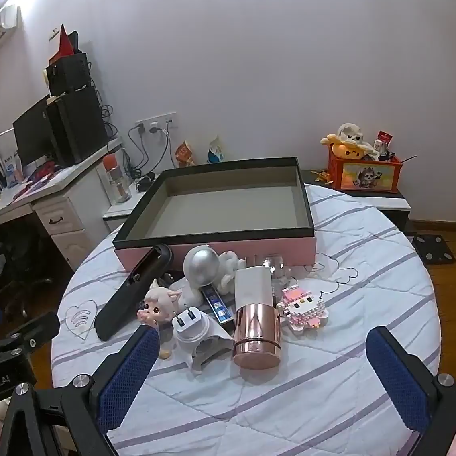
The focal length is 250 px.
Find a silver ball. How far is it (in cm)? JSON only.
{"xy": [202, 259], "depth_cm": 27.4}
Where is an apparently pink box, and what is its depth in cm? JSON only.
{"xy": [249, 208], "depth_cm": 42.8}
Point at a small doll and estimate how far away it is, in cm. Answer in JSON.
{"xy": [159, 308], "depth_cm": 24.6}
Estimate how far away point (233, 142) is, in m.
1.178
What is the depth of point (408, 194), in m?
1.297
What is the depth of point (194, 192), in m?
0.493
